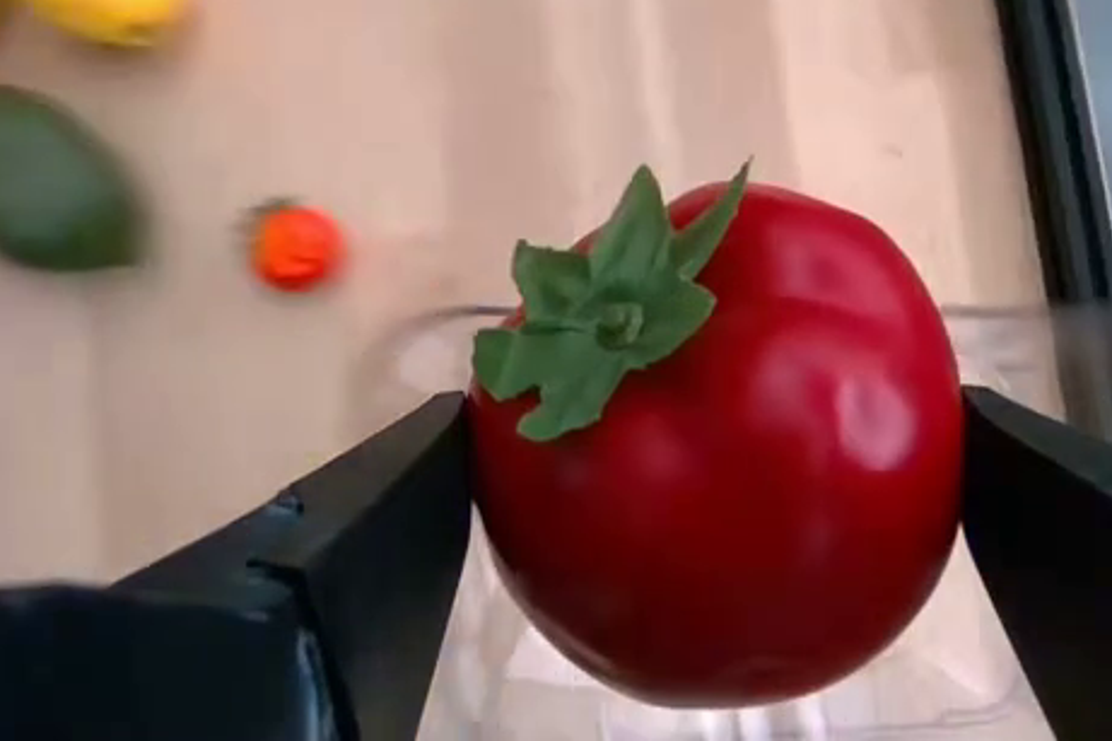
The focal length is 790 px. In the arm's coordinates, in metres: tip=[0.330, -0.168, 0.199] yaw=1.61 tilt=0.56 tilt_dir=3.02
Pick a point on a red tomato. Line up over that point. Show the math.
Red tomato: pixel (720, 440)
Going straight down, the gripper lands at: (702, 443)
Error right in the picture ≈ -0.004 m
Error up in the picture ≈ 0.000 m
Picture right, in the arm's axes = (cos(yaw), sin(yaw)) = (cos(1.61), sin(1.61)) = (-0.039, 0.999)
Picture up, in the arm's axes = (-sin(yaw), cos(yaw)) = (-0.999, -0.039)
Move = error right × picture right + error up × picture up = -0.004 × (-0.039, 0.999) + 0.000 × (-0.999, -0.039) = (0.000, -0.004) m
Target = tip + move = (0.330, -0.168) + (0.000, -0.004) = (0.330, -0.172) m
Length of the move = √(0.000² + (-0.004)²) = 0.004 m
Lined up to begin with (within 0.02 m)? 0.004 < 0.02, so yes
